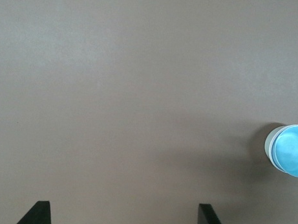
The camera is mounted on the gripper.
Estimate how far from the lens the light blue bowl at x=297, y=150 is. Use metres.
0.619
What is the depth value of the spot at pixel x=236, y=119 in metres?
0.637
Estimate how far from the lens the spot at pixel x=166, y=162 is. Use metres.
0.642
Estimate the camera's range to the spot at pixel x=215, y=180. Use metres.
0.653
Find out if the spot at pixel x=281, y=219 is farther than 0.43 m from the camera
Yes
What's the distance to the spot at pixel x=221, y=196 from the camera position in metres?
0.659
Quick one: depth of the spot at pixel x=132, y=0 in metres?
0.592
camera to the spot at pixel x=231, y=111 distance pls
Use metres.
0.634
